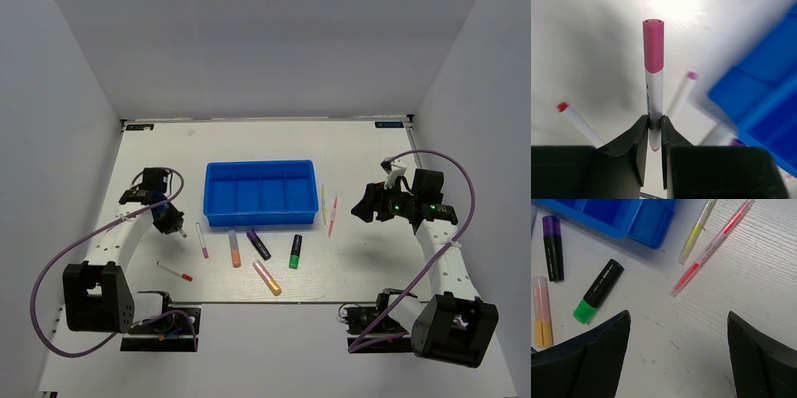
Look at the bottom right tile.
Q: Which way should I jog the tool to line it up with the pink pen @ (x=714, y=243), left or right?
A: right
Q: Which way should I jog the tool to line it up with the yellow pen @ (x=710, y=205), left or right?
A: right
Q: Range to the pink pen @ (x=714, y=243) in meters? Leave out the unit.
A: 0.277
